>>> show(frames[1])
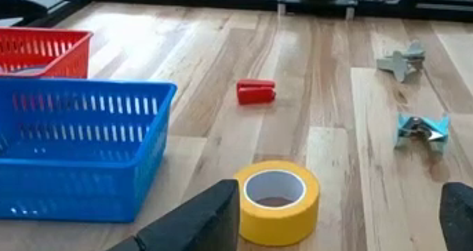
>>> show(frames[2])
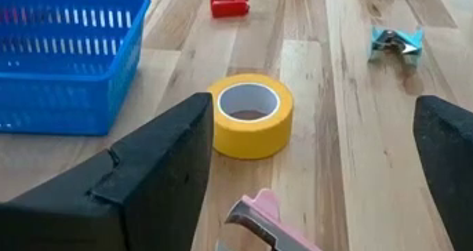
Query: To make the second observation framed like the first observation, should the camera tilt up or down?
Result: up
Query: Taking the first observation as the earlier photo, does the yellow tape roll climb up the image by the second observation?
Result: yes
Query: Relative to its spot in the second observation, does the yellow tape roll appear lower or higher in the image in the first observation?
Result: lower
